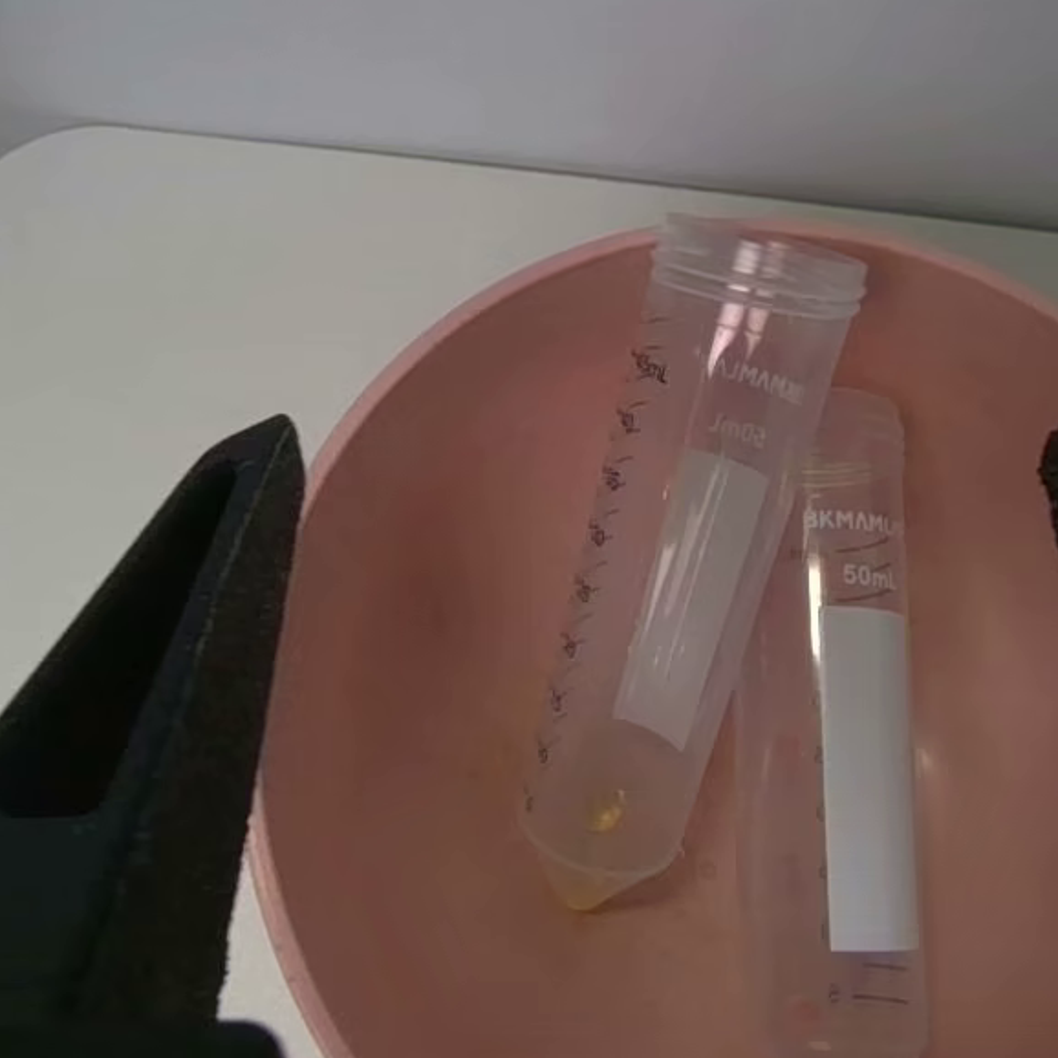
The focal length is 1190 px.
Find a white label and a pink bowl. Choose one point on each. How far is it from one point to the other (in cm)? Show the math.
White label: pixel (861, 634), depth ≈ 18.9 cm
Pink bowl: pixel (502, 1009), depth ≈ 17.9 cm
Offset across the image ≈ 8.0 cm
Depth offset = 18.9 - 17.9 = 1.0 cm
Straight-line distance = sqrt(offset across the image^2 + depth offset^2) = sqrt(8.0^2 + 1.0^2) = 8.1 cm
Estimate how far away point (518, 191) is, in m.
0.276
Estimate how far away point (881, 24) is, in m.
0.230
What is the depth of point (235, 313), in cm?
25.9
